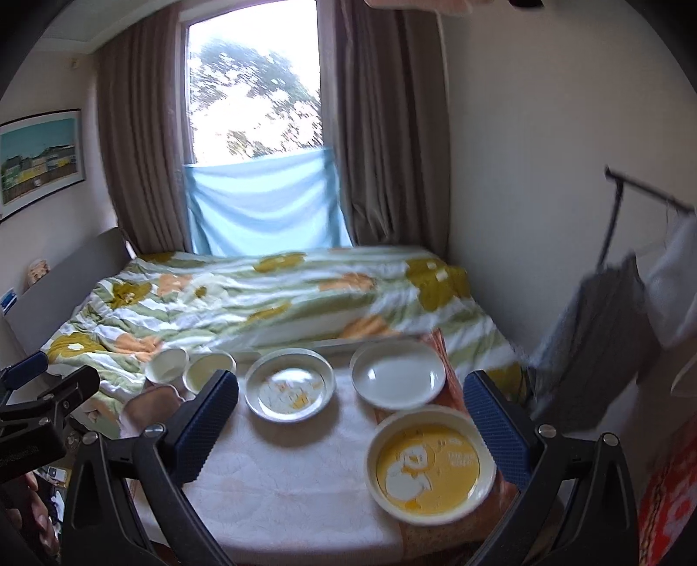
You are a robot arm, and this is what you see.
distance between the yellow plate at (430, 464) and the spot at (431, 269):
37.4 inches
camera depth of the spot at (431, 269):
46.0 inches
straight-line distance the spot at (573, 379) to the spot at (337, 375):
17.3 inches
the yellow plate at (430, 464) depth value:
13.1 inches
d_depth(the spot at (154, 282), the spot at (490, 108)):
15.4 inches
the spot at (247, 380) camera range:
18.7 inches
